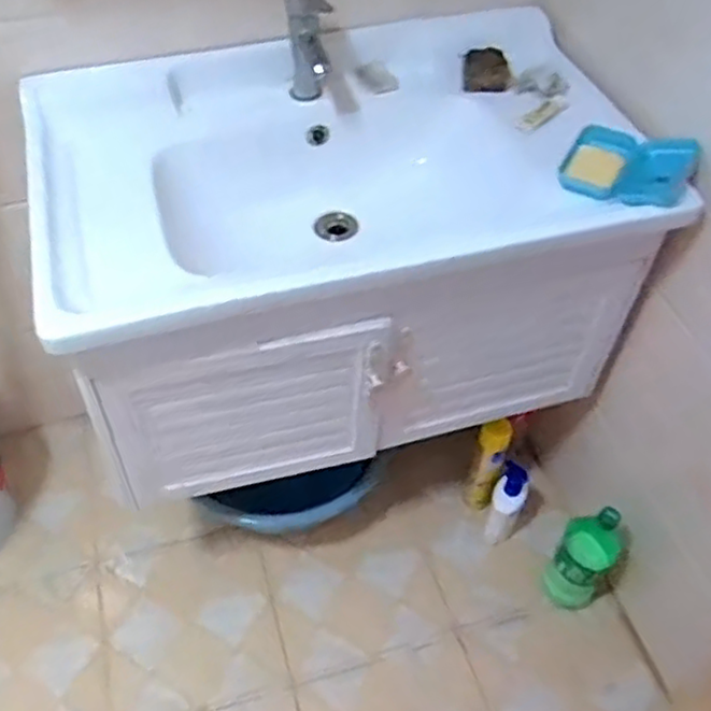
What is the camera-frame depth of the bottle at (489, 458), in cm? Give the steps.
Opposite edges: (504, 417), (473, 508)
True size across the view ≈ 17.8 cm
Apparent size = sqrt((504 - 473)^2 + (508 - 417)^2) = 96 px
Focal length ≈ 750 px
Distance = focal length * true size / apparent size = 750 * 17.8 / 96 = 139.1 cm
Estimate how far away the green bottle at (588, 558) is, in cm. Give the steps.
Opposite edges: (612, 507), (562, 608)
True size across the view ≈ 19.1 cm
Apparent size = sqrt((612 - 562)^2 + (608 - 507)^2) = 113 px
Distance = focal length * true size / apparent size = 750 * 19.1 / 113 = 126.8 cm
